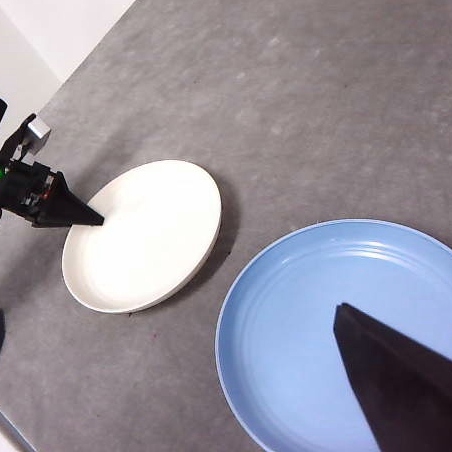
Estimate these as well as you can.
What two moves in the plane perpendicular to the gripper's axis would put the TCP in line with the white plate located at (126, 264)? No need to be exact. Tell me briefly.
It's 5 centimetres left and 16 centimetres down.
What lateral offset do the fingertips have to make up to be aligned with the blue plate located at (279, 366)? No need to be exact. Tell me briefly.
From here, 9 centimetres right.
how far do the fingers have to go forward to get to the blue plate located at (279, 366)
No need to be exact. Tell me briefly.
18 centimetres more.
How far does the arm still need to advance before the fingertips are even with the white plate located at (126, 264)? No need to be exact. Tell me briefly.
Roughly 34 centimetres ahead of the tips.
